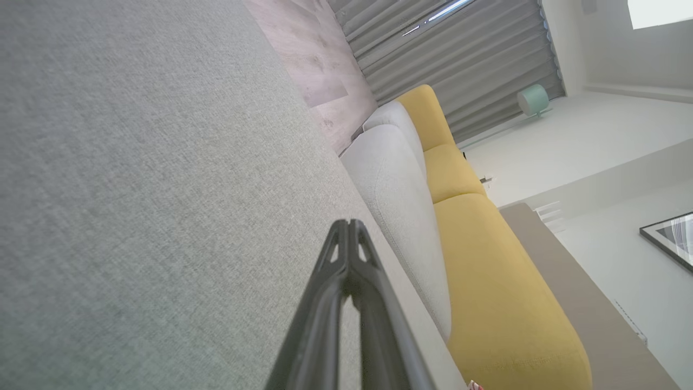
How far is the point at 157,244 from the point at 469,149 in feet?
11.390

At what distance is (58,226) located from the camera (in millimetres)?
94

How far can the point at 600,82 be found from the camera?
107.91 inches

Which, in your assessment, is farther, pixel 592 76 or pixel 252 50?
pixel 592 76

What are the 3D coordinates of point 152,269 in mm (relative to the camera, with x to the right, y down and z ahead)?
(-88, 29, 117)

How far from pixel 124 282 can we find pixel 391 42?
3724 mm

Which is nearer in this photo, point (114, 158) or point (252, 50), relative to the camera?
point (114, 158)

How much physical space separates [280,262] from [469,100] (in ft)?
12.267

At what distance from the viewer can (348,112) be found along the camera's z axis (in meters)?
2.023

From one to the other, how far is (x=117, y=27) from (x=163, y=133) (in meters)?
0.070

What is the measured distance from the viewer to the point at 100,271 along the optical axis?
101 millimetres

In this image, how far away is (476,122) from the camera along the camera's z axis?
3377 millimetres

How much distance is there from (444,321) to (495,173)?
6.465 feet

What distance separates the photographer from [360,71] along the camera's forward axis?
3.220m

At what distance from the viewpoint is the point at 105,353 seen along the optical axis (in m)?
0.094

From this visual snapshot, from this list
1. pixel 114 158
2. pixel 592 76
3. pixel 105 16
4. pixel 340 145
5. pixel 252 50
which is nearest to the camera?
pixel 114 158

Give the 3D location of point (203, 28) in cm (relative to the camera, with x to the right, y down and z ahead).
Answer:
(-12.1, -15.1, 21.9)

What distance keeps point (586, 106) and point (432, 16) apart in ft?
6.229

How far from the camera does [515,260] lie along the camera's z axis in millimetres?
1016

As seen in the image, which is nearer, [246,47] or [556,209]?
[246,47]

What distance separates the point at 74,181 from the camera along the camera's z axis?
0.340ft

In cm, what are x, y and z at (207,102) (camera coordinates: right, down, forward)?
(-9.9, -7.4, 18.6)

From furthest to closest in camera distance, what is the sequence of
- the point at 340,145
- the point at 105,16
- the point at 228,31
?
the point at 340,145, the point at 228,31, the point at 105,16
